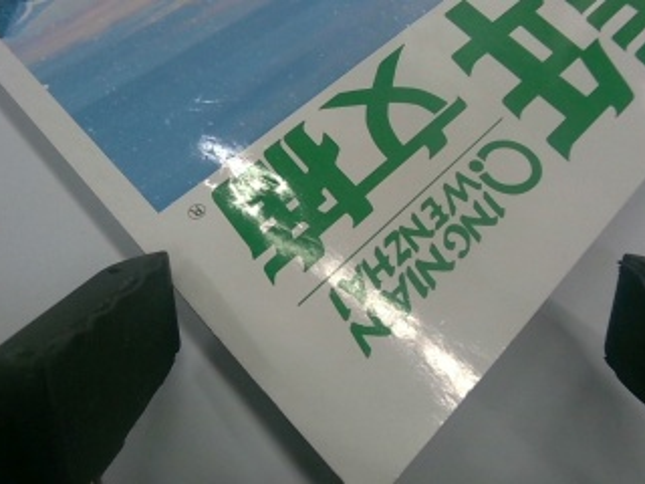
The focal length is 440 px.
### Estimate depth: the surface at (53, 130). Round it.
5 inches

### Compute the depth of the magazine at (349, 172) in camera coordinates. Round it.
4 inches

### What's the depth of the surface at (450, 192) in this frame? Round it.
4 inches

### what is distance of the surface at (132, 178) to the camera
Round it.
5 inches

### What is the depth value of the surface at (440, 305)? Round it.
3 inches

